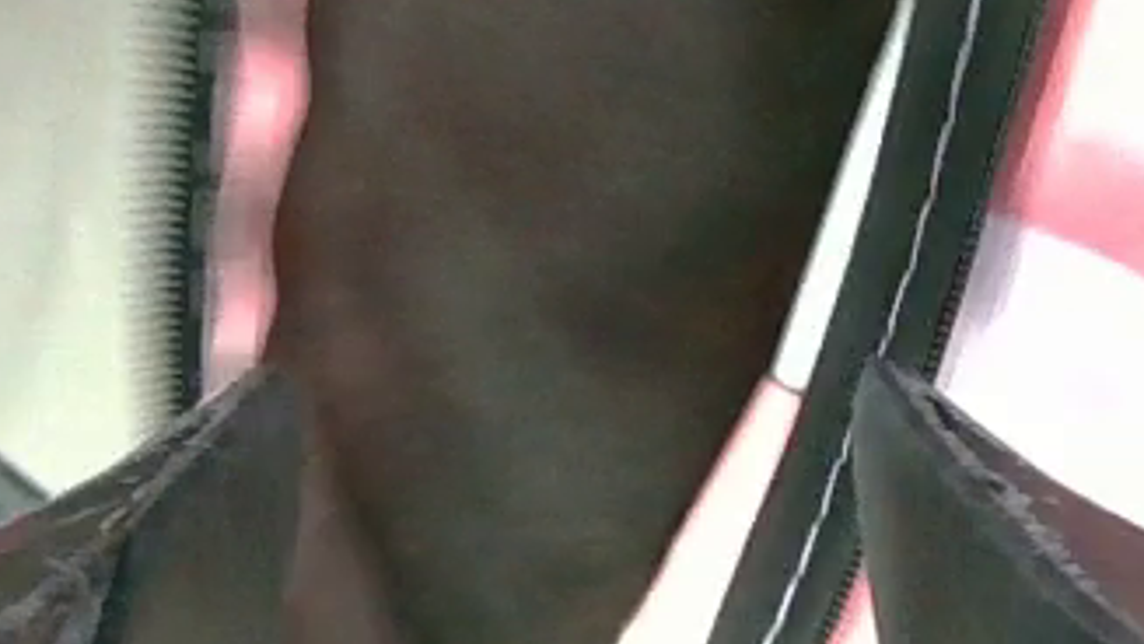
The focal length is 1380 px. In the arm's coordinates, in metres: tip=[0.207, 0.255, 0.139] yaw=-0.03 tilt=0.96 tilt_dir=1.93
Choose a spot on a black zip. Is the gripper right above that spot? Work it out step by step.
Black zip: at (991, 5)
Where the gripper would land: (910, 311)
Gap right in the image ≈ 0.034 m
Gap up in the image ≈ 0.047 m
Image right, in the arm's axes = (cos(yaw), sin(yaw)) = (cos(-0.03), sin(-0.03)) = (1.000, -0.030)
Image up, in the arm's axes = (-sin(yaw), cos(yaw)) = (0.030, 1.000)
Move = gap right × image right + gap up × image up = 0.034 × (1.000, -0.030) + 0.047 × (0.030, 1.000) = (0.035, 0.046) m
Target = tip + move = (0.207, 0.255) + (0.035, 0.046) = (0.242, 0.301) m
Distance to move = √(0.035² + 0.046²) = 0.058 m
Lined up (within 0.02 m)? 0.058 ≥ 0.02, so no
